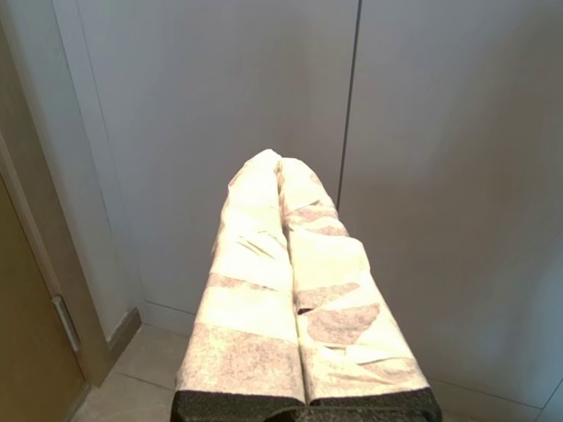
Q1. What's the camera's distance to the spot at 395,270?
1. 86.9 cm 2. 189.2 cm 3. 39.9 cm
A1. 1

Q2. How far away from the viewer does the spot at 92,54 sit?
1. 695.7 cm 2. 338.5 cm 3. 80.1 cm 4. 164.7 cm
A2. 3

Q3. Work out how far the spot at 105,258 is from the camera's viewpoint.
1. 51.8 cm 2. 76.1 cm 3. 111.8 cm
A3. 3

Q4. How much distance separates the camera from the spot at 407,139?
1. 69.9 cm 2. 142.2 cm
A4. 1

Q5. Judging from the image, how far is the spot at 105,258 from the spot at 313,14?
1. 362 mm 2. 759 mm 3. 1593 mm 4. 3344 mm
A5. 2

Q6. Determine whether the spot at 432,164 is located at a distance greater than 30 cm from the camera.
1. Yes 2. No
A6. 1

